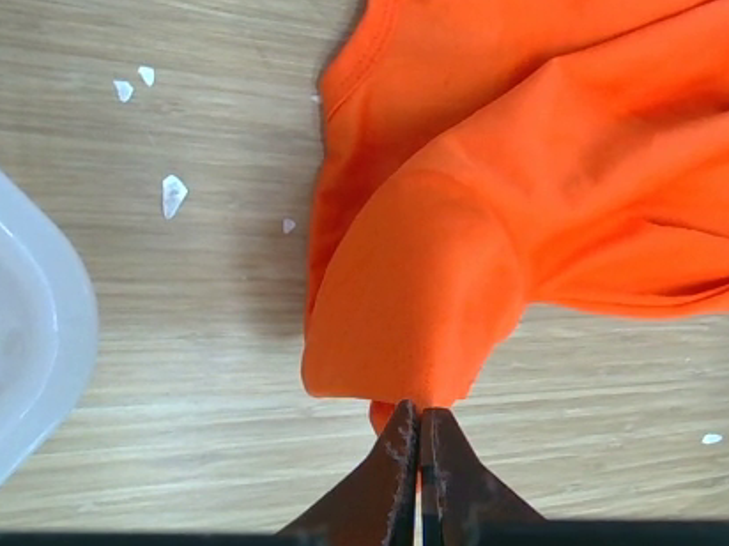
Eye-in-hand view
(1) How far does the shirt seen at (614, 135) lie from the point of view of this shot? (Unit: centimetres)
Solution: 33.2 centimetres
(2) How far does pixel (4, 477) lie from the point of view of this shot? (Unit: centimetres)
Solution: 17.3 centimetres
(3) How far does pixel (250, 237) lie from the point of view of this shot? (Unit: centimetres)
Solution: 29.5 centimetres
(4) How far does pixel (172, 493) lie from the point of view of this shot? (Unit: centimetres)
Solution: 29.4 centimetres
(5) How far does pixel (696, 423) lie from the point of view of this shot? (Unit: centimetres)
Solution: 40.3 centimetres
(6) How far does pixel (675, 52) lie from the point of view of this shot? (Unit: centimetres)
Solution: 33.9 centimetres
